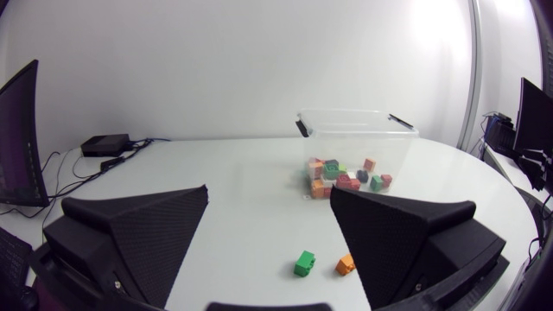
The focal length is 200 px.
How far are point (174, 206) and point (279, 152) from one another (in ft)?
1.997

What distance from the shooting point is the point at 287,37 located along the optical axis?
65.5cm

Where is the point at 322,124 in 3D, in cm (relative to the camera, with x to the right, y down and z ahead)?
(15.0, -4.4, 52.4)

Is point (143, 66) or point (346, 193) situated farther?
point (143, 66)

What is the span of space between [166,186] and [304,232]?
1.229 feet

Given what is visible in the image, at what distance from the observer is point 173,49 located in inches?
24.78

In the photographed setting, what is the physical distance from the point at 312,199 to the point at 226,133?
470 mm

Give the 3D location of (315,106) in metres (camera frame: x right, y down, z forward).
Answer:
(0.193, -0.139, 0.772)

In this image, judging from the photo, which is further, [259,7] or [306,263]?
[259,7]

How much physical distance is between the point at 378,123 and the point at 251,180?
413 millimetres

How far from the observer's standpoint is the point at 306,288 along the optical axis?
235mm

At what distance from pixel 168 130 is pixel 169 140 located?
0.042 meters

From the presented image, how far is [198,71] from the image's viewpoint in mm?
677

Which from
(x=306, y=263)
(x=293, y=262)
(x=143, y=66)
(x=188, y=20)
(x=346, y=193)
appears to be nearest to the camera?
(x=346, y=193)

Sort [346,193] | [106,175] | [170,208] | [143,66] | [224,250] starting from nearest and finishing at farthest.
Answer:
[170,208]
[346,193]
[224,250]
[106,175]
[143,66]

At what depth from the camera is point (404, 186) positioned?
0.462m

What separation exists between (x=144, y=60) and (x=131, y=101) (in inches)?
7.37

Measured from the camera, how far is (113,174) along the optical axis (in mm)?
499

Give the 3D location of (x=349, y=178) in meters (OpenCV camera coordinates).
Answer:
(0.186, 0.086, 0.417)

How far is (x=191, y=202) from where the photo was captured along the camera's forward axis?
0.289 feet

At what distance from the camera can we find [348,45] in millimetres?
678

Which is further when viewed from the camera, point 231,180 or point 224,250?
point 231,180

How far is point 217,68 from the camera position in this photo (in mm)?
681
